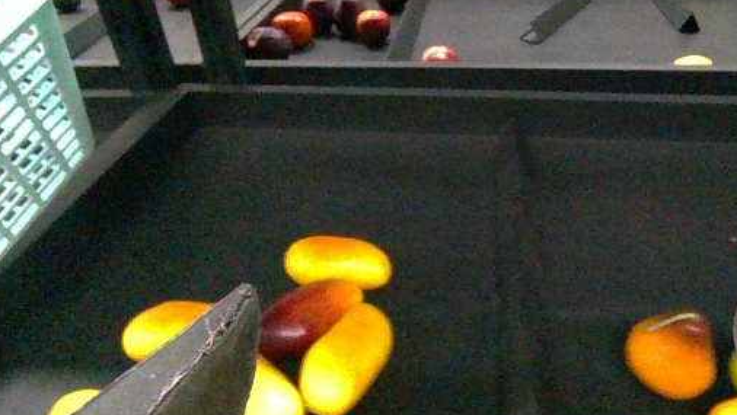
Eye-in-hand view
Fingertips to the basket at (35, 125): how far?
0.442 m
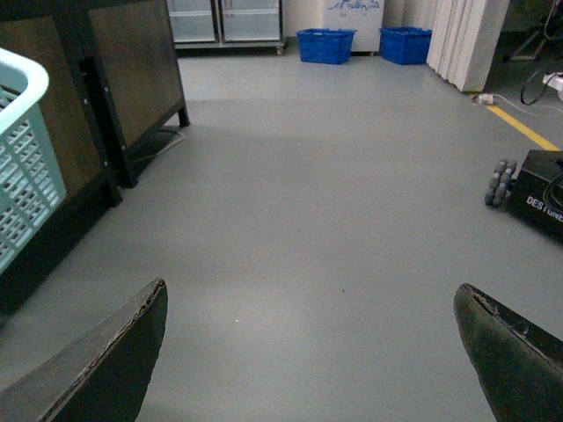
Fingertips to the basket at (32, 188): how far?
0.424 m
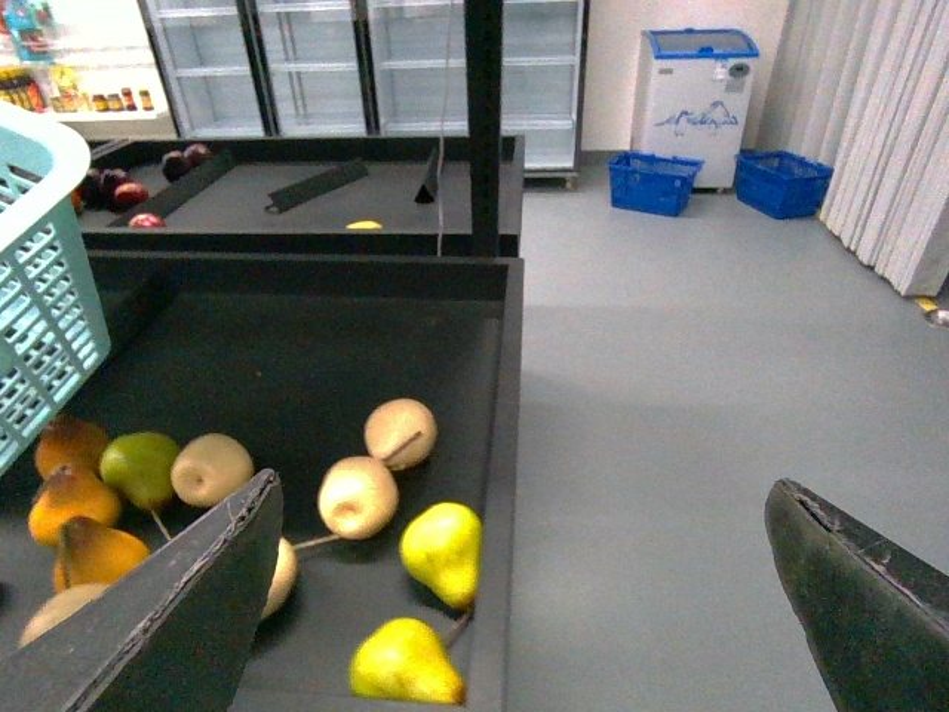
Fingertips to the basket at (54, 341): how far?
0.443 m
